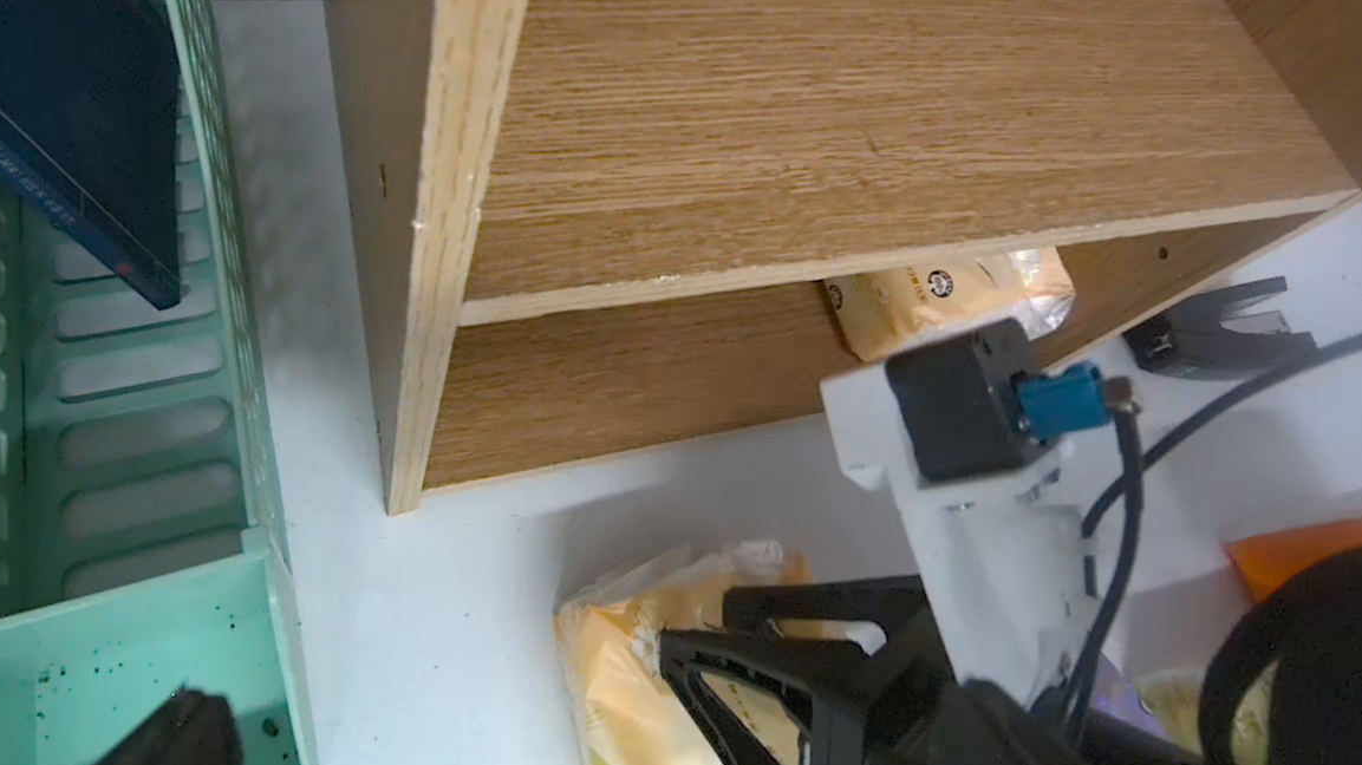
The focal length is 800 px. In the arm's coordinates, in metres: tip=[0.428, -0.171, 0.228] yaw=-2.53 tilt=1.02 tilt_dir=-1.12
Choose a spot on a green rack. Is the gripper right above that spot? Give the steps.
Green rack: at (65, 530)
Where the gripper would land: (440, 751)
Error right in the image ≈ -0.137 m
Error up in the image ≈ 0.064 m
Image right, in the arm's axes = (cos(yaw), sin(yaw)) = (cos(-2.53), sin(-2.53)) = (-0.819, -0.574)
Image up, in the arm's axes = (-sin(yaw), cos(yaw)) = (0.574, -0.819)
Move = error right * image right + error up * image up = -0.137 * (-0.819, -0.574) + 0.064 * (0.574, -0.819) = (0.149, 0.026) m
Target = tip + move = (0.428, -0.171) + (0.149, 0.026) = (0.577, -0.145) m
Length of the move = sqrt(0.149^2 + 0.026^2) = 0.151 m
Lined up (within 0.02 m)? 0.151 >= 0.02, so no
